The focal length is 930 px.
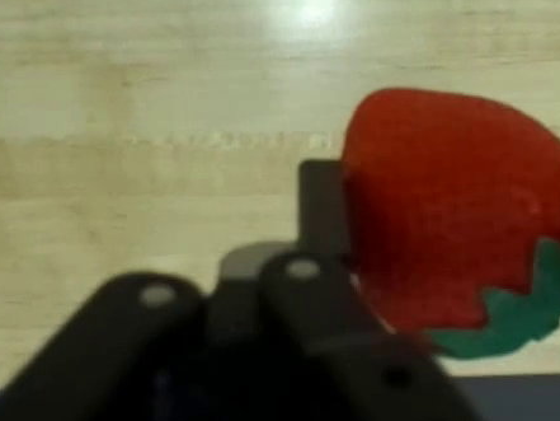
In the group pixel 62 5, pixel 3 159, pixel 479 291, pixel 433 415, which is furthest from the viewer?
pixel 3 159

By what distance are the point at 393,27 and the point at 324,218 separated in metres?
0.14

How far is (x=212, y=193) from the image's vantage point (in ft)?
1.02

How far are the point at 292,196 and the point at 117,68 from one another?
0.240 feet

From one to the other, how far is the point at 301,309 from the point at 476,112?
0.197ft

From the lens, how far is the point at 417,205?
0.15m

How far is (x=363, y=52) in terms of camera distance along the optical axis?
0.28 meters

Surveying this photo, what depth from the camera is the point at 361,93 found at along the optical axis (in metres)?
0.29

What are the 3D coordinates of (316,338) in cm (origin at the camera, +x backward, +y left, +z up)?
(-10.6, -0.4, -1.4)

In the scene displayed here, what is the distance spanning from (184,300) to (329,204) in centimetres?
3.6

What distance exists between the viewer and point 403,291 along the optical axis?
14.9 centimetres

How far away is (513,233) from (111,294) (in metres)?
0.06

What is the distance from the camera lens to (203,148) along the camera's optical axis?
298mm

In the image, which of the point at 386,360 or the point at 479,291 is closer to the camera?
the point at 386,360

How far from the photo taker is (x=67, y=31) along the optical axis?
0.887ft

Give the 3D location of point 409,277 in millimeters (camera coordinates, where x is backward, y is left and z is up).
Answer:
(-148, -21, -11)

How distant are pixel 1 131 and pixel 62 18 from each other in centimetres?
4.7

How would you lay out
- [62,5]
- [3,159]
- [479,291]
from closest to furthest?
1. [479,291]
2. [62,5]
3. [3,159]

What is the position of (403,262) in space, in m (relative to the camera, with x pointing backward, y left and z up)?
(-0.148, -0.020, -0.008)

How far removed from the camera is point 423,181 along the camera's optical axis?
0.15 meters

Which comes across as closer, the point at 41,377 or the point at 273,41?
the point at 41,377

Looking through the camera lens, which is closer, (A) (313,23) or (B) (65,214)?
(A) (313,23)

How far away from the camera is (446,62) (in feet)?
0.92
